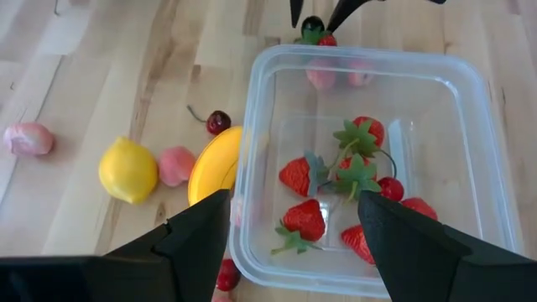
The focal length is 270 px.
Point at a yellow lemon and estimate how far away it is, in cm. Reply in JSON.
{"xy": [127, 166], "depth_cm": 21.2}
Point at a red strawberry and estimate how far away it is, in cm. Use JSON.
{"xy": [353, 237], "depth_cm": 20.5}
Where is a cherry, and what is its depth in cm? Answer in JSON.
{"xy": [219, 121], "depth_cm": 24.3}
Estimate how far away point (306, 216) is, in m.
0.203
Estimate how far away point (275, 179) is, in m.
0.242
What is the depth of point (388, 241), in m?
0.085
